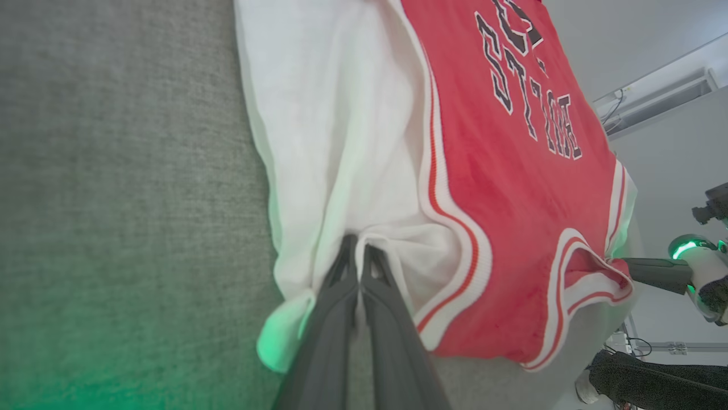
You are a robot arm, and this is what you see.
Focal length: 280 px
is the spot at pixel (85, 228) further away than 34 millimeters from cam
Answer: yes
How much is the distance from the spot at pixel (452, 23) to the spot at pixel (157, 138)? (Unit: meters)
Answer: About 0.173 meters, straight-line.
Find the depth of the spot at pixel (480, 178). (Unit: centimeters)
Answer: The spot at pixel (480, 178) sits about 15.1 centimeters away.
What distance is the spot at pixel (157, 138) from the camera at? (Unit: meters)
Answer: The camera is 0.071 meters from the spot at pixel (157, 138).
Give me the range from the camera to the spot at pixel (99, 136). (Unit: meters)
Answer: Its depth is about 0.064 meters.
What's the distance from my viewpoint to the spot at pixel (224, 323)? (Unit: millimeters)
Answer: The depth is 73 millimeters.
